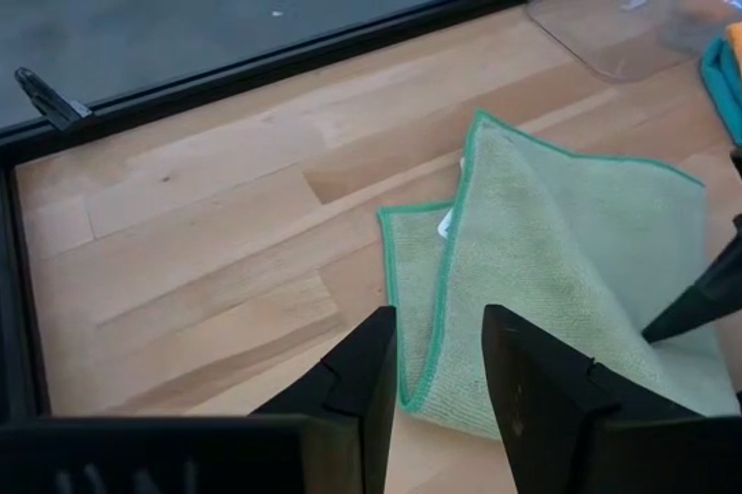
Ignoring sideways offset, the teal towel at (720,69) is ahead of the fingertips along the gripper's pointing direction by 0.336 m.
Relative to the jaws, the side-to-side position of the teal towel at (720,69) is 0.286 m right.
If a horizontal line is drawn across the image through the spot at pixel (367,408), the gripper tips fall above it.
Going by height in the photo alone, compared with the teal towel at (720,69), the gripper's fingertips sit lower.
